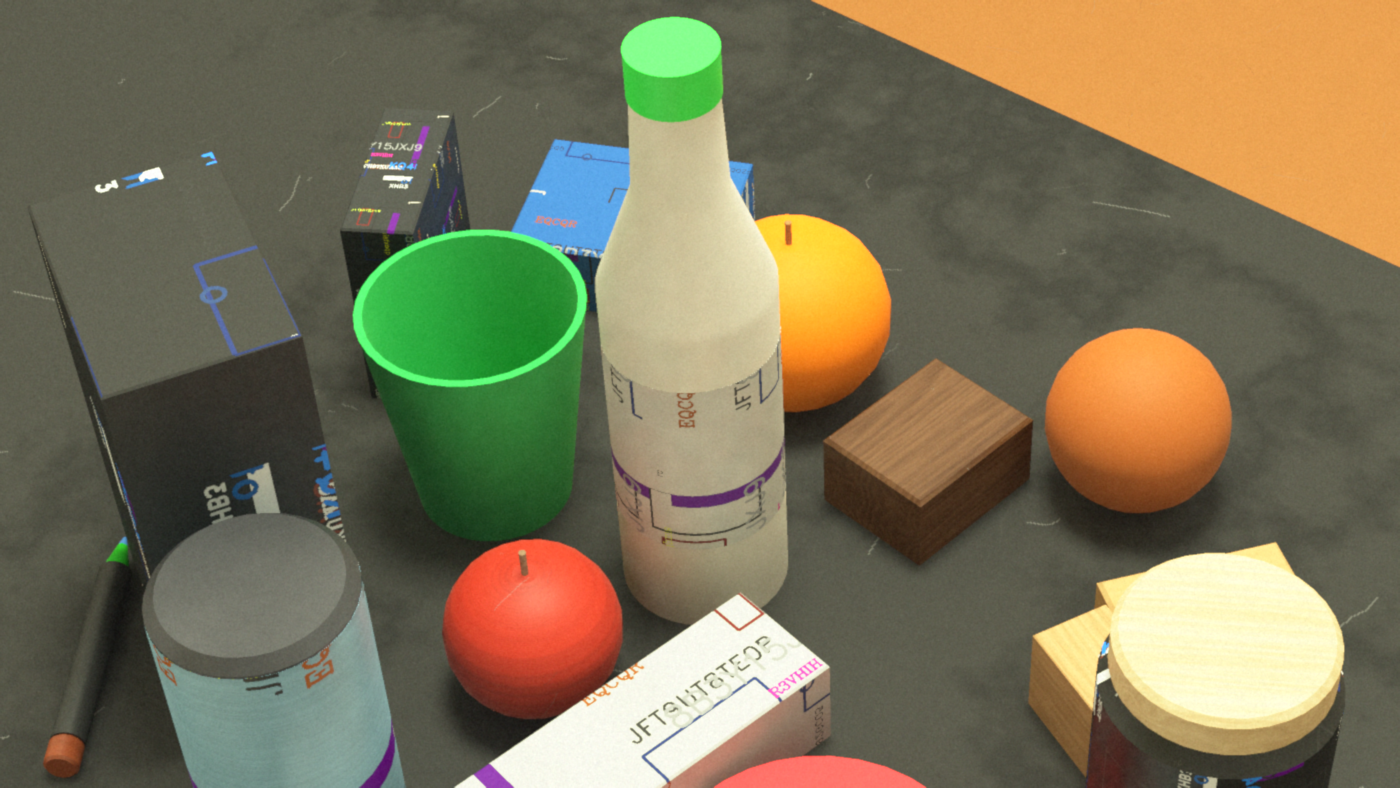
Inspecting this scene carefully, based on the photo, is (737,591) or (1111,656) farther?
(737,591)

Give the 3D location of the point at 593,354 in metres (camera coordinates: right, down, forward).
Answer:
(-0.042, -0.016, 1.009)

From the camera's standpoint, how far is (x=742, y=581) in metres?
0.89

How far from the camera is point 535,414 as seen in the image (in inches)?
35.06

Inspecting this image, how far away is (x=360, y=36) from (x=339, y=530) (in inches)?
15.81

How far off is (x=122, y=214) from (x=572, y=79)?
358mm

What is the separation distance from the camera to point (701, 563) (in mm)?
881

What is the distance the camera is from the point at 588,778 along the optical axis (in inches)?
31.91

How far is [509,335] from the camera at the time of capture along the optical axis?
948 millimetres

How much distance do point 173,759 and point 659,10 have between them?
457mm

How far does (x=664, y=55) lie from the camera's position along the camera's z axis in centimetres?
76.2

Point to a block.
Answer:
[927, 460]

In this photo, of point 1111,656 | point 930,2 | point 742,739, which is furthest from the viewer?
point 930,2

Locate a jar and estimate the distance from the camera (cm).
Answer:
(1217, 680), 67.9 cm

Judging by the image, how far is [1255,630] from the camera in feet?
2.27

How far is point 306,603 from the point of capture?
757 millimetres

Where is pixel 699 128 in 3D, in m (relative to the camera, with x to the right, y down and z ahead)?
(0.000, -0.081, 0.771)

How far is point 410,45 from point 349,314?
7.21 inches
